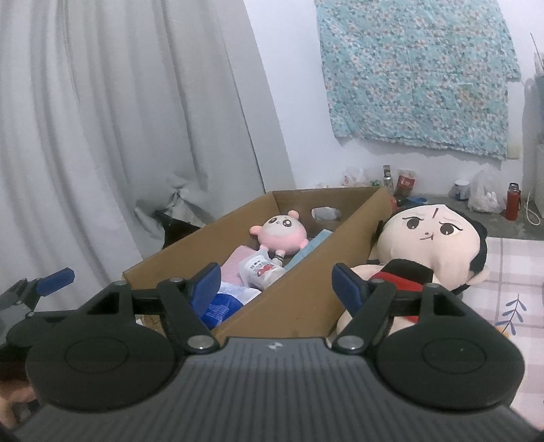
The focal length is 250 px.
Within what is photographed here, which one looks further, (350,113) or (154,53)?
(350,113)

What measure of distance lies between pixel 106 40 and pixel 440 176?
90.56 inches

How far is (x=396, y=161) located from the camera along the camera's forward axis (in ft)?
5.279

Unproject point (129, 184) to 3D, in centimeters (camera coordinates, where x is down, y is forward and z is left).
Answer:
(-17.5, 144.9, 94.9)

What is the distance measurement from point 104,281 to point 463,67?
2.378 metres

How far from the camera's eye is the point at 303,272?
236 millimetres

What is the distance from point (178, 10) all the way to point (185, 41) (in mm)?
258

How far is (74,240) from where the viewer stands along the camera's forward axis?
1.055 metres

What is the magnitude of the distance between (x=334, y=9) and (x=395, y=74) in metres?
0.652

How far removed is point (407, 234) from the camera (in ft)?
0.876

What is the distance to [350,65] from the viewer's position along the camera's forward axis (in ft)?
4.885

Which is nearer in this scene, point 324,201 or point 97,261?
point 324,201

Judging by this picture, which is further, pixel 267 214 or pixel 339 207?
pixel 267 214

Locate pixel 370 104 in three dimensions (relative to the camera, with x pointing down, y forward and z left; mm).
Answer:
(-722, 1530, -635)

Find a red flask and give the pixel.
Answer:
(513, 201)

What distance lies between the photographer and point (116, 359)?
0.048 m

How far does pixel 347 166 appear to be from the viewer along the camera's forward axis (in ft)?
6.128

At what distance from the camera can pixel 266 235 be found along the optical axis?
1.543 ft
